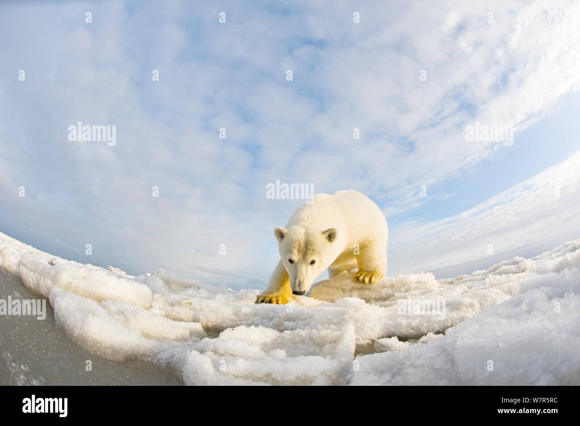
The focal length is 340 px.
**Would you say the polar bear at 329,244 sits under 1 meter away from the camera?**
no

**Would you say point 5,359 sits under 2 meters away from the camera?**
yes

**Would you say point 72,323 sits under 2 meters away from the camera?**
yes

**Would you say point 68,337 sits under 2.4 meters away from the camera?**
yes

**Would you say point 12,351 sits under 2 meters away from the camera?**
yes

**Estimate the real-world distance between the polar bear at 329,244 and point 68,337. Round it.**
211 centimeters

